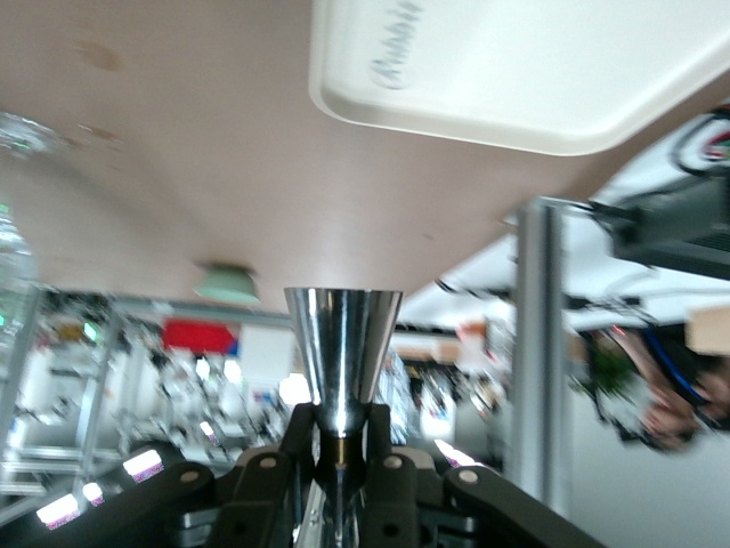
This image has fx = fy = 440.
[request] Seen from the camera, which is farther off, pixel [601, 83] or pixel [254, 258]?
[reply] pixel [254, 258]
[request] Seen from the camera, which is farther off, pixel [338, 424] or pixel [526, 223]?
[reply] pixel [526, 223]
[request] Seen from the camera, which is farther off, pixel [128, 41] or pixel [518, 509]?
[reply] pixel [128, 41]
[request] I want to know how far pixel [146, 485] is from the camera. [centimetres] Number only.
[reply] 10.8
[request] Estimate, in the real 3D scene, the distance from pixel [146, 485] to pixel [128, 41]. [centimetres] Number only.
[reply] 28.0
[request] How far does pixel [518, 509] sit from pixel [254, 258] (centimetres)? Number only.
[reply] 77.8
